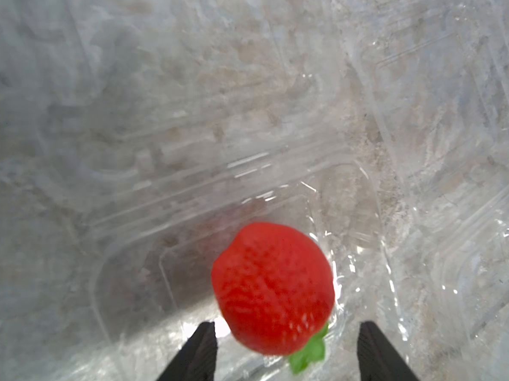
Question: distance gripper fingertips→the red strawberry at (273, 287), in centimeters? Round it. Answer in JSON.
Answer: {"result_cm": 2}

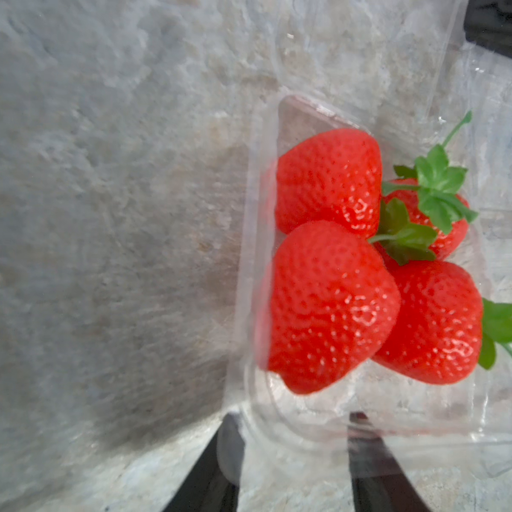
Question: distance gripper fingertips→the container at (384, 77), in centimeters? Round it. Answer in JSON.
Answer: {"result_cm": 15}

